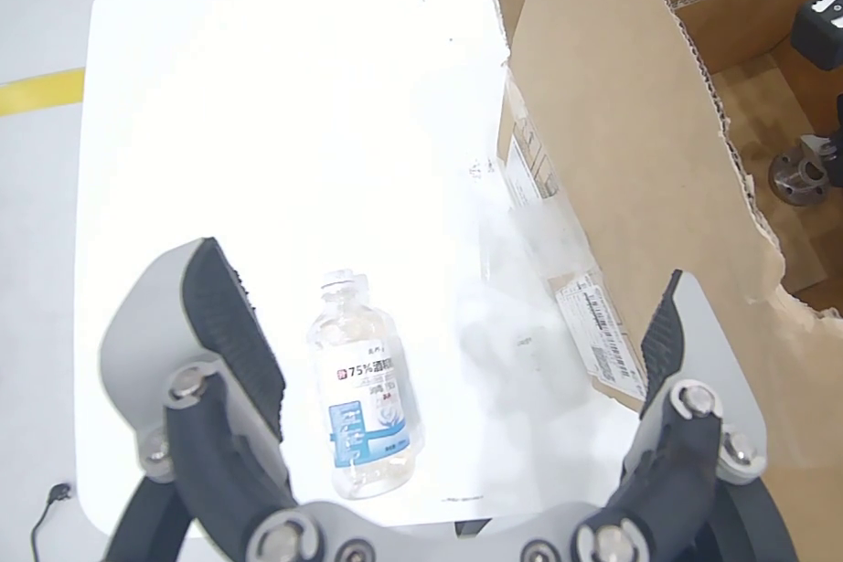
Is the bottle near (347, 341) wider than what fits between fingers that open to 11 centimetres? Yes or no? No
In image coordinates, is the round metal fitting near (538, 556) located right or left of the bottle? Right
Does sliding the bottle across to the round metal fitting bring it closer to the camera or take it farther from the camera? Closer
